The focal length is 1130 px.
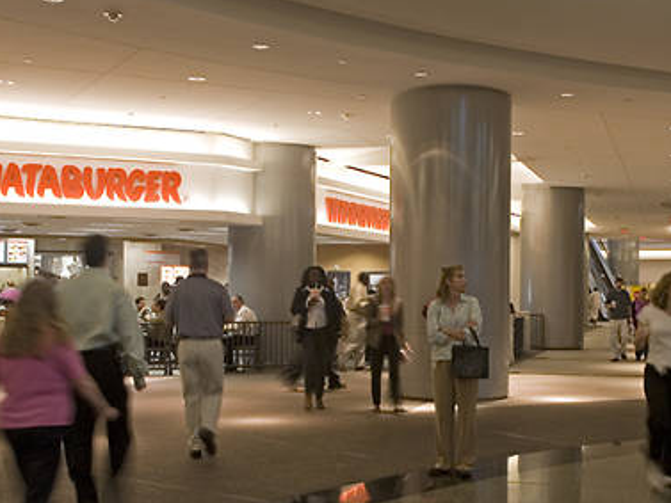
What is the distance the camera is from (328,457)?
1014 centimetres

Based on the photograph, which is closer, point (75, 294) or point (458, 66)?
point (75, 294)

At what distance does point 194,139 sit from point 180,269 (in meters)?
11.5

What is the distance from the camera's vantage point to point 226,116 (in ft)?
60.2

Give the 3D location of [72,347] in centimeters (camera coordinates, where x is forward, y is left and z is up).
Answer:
(598, 135, -49)

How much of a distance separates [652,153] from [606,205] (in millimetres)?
12996

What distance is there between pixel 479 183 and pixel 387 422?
3580mm

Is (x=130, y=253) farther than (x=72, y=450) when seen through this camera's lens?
Yes

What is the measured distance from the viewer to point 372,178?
95.5ft

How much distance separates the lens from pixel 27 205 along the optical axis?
1881cm

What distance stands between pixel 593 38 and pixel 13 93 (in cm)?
845

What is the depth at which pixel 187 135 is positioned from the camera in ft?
66.1

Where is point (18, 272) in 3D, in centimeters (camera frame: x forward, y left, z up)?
(2662, 727, -47)

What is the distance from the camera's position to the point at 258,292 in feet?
68.0

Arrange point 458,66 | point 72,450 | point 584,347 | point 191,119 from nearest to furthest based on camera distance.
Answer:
point 72,450
point 458,66
point 191,119
point 584,347

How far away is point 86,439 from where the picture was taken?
293 inches

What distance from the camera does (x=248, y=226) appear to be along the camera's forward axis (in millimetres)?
21090

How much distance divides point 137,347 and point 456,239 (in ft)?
22.7

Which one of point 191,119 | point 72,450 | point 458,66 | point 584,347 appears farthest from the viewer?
point 584,347

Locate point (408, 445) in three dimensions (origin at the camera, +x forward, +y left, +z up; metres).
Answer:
(10.84, -0.70, -1.83)

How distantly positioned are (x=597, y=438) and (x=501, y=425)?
46.0 inches

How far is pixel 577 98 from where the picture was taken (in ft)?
51.2

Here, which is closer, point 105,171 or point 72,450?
point 72,450
